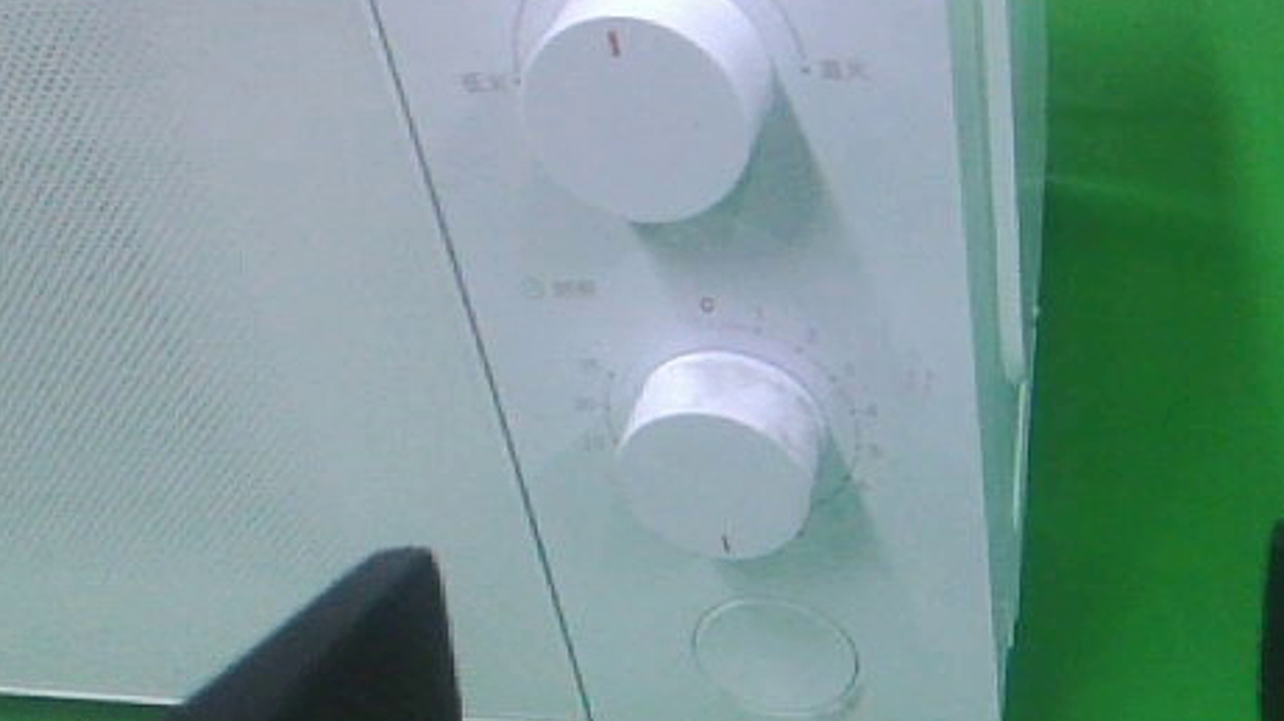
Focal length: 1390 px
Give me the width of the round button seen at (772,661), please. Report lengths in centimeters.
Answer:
The true width of the round button seen at (772,661) is 3cm.
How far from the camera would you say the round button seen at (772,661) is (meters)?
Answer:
Along the camera's viewing axis, the round button seen at (772,661) is 0.29m out.
